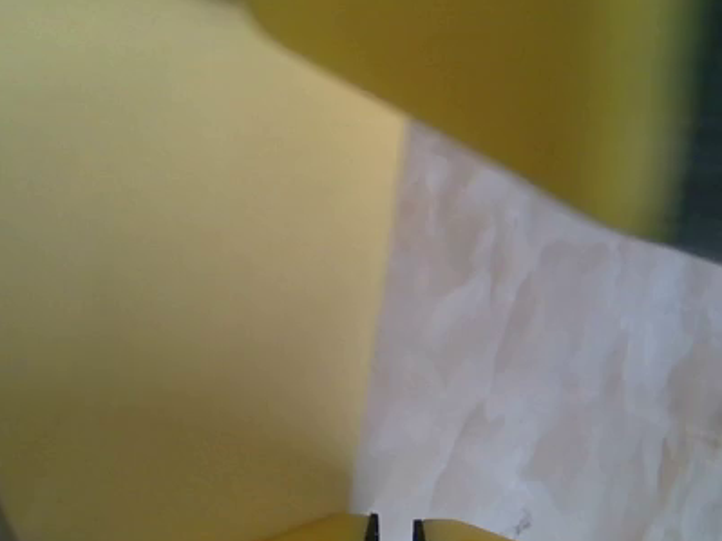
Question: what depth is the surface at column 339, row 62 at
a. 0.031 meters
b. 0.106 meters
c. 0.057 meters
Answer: c

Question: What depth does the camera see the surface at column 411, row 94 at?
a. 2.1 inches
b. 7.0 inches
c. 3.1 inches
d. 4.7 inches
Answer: a

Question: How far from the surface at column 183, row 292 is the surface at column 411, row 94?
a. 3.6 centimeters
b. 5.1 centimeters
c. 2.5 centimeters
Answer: a

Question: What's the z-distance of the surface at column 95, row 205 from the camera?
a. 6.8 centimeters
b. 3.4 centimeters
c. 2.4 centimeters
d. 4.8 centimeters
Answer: a

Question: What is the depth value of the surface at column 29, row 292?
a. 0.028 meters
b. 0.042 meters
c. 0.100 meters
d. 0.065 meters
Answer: d

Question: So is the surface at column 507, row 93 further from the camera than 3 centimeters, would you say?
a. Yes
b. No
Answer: a

